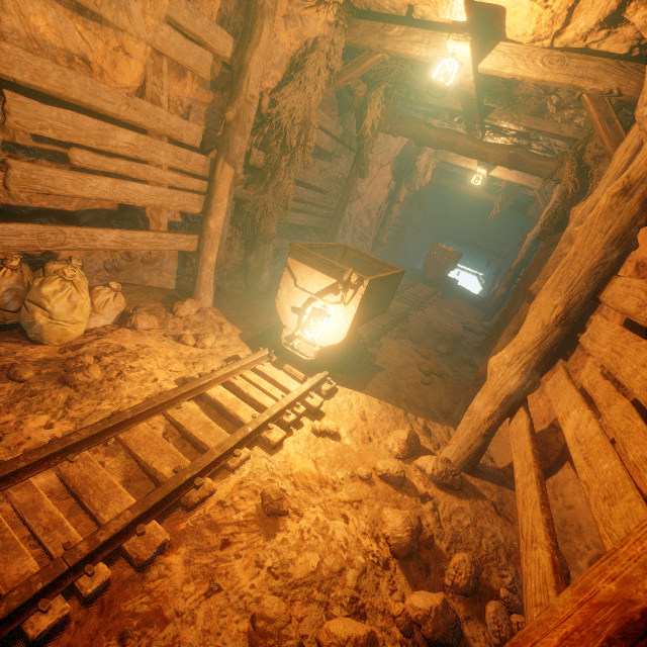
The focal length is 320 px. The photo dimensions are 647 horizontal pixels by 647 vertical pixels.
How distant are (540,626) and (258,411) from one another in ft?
9.09

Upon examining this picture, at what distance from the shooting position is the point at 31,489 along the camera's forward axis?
1.91 m

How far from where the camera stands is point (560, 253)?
143 inches

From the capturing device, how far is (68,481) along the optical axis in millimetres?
2018

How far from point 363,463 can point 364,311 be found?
1614 millimetres

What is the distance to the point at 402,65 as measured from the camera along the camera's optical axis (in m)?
5.25

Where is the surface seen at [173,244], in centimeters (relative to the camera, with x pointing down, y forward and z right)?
(-106, 430, -200)

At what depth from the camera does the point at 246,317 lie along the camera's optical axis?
17.1 ft

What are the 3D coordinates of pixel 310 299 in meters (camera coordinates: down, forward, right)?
(-0.27, 3.66, -0.14)

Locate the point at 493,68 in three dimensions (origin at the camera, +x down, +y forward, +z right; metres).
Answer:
(-3.05, 3.87, 2.04)

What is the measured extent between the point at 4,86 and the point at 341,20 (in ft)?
13.1

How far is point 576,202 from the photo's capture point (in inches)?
191

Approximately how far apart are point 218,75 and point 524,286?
5.97 m

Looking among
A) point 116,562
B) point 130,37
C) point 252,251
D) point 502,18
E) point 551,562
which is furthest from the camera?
point 252,251

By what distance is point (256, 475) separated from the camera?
8.48ft

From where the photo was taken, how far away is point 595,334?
7.80 ft

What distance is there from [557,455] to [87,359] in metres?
4.55

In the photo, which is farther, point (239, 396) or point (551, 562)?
point (239, 396)

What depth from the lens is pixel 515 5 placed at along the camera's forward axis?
3.22 metres

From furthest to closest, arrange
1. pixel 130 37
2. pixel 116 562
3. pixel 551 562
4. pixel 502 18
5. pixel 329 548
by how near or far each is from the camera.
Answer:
pixel 502 18 > pixel 130 37 > pixel 329 548 > pixel 116 562 > pixel 551 562

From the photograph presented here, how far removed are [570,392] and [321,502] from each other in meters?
2.00

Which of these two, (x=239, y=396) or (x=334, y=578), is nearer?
(x=334, y=578)

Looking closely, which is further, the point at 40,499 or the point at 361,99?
the point at 361,99
